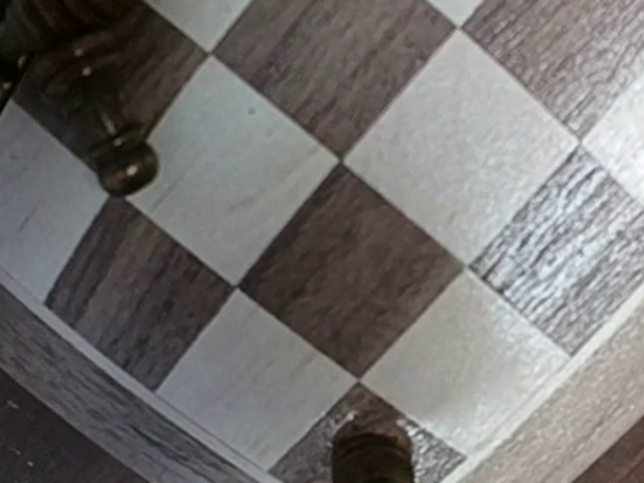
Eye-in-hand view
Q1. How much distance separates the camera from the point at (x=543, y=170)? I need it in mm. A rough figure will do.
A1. roughly 99 mm

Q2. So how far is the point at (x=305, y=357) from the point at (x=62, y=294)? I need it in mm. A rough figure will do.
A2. roughly 51 mm

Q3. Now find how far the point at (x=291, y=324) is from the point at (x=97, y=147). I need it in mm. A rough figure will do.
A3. roughly 48 mm

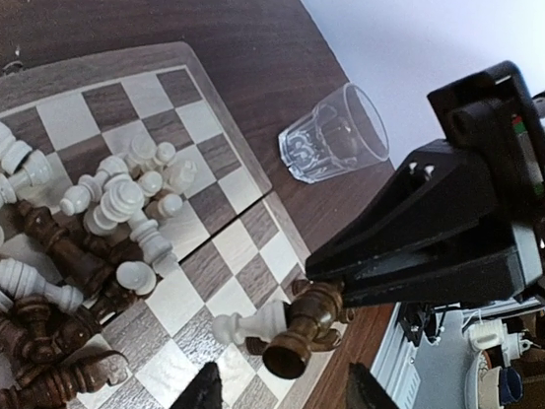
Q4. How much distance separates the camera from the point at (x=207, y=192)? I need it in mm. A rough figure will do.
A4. roughly 218 mm

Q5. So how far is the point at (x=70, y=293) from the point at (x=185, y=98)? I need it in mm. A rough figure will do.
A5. roughly 158 mm

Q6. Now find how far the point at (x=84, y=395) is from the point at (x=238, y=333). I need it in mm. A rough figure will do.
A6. roughly 88 mm

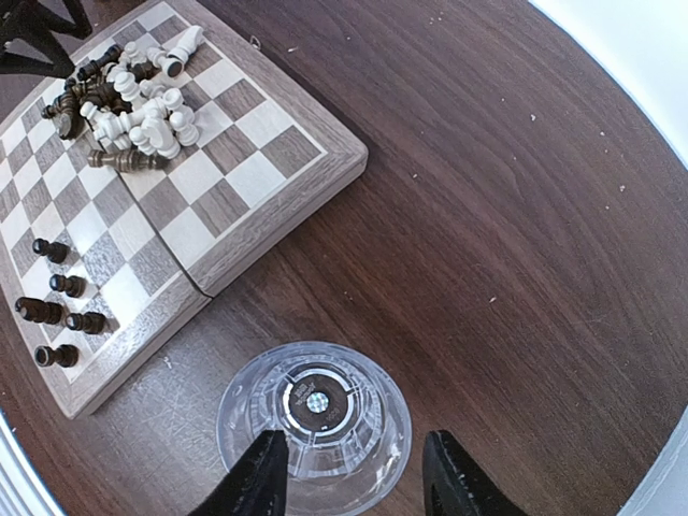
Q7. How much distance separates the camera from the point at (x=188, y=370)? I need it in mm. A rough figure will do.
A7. roughly 224 mm

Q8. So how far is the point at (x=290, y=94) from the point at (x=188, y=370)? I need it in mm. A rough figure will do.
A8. roughly 208 mm

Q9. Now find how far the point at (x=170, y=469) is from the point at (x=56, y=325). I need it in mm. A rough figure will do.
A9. roughly 131 mm

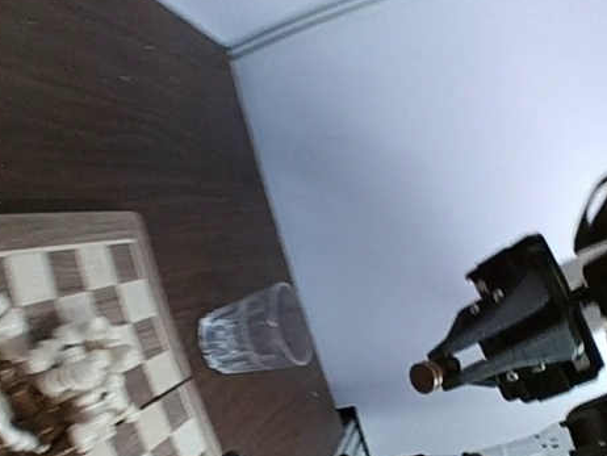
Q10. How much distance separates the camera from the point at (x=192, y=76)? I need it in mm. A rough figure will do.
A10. roughly 576 mm

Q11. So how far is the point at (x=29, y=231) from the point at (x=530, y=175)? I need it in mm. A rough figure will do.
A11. roughly 687 mm

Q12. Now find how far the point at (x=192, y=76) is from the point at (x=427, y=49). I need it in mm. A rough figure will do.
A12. roughly 404 mm

